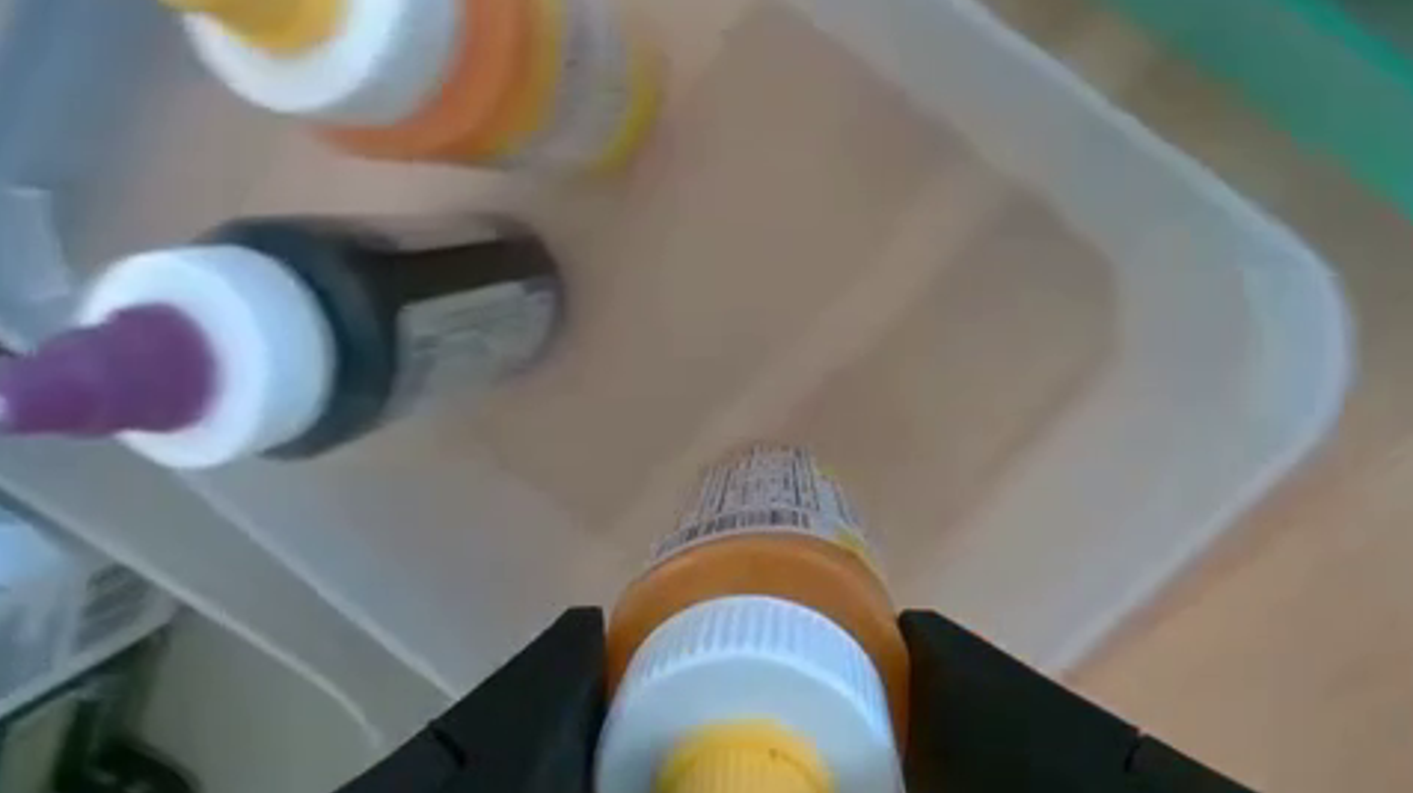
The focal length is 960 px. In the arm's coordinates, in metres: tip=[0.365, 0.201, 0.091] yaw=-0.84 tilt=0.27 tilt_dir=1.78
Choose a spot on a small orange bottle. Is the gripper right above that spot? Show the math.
Small orange bottle: at (755, 583)
Where the gripper would land: (747, 652)
Gap right in the picture: about 0.002 m
Gap up in the picture: about 0.011 m
Picture right, in the arm's axes = (cos(yaw), sin(yaw)) = (cos(-0.84), sin(-0.84)) = (0.667, -0.745)
Picture up, in the arm's axes = (-sin(yaw), cos(yaw)) = (0.745, 0.667)
Move = gap right * picture right + gap up * picture up = 0.002 * (0.667, -0.745) + 0.011 * (0.745, 0.667) = (0.010, 0.006) m
Target = tip + move = (0.365, 0.201) + (0.010, 0.006) = (0.375, 0.207) m
Length of the move = sqrt(0.010^2 + 0.006^2) = 0.012 m
Lined up (within 0.02 m)? 0.012 < 0.02, so yes
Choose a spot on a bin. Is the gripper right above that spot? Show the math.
Bin: at (1277, 298)
Where the gripper would land: (747, 652)
Gap right in the picture: about 0.063 m
Gap up in the picture: about 0.039 m
Picture right, in the arm's axes = (cos(yaw), sin(yaw)) = (cos(-0.84), sin(-0.84)) = (0.667, -0.745)
Picture up, in the arm's axes = (-sin(yaw), cos(yaw)) = (0.745, 0.667)
Move = gap right * picture right + gap up * picture up = 0.063 * (0.667, -0.745) + 0.039 * (0.745, 0.667) = (0.071, -0.021) m
Target = tip + move = (0.365, 0.201) + (0.071, -0.021) = (0.436, 0.180) m
Length of the move = sqrt(0.071^2 + (-0.021)^2) = 0.074 m
Lined up (within 0.02 m)? 0.074 >= 0.02, so no
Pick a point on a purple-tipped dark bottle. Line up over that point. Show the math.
Purple-tipped dark bottle: at (295, 343)
Where the gripper would land: (747, 652)
Gap right in the picture: about -0.058 m
Gap up in the picture: about 0.034 m
Picture right, in the arm's axes = (cos(yaw), sin(yaw)) = (cos(-0.84), sin(-0.84)) = (0.667, -0.745)
Picture up, in the arm's axes = (-sin(yaw), cos(yaw)) = (0.745, 0.667)
Move = gap right * picture right + gap up * picture up = -0.058 * (0.667, -0.745) + 0.034 * (0.745, 0.667) = (-0.013, 0.066) m
Target = tip + move = (0.365, 0.201) + (-0.013, 0.066) = (0.352, 0.267) m
Length of the move = sqrt((-0.013)^2 + 0.066^2) = 0.067 m
Lined up before moving (within 0.02 m)? 0.067 >= 0.02, so no
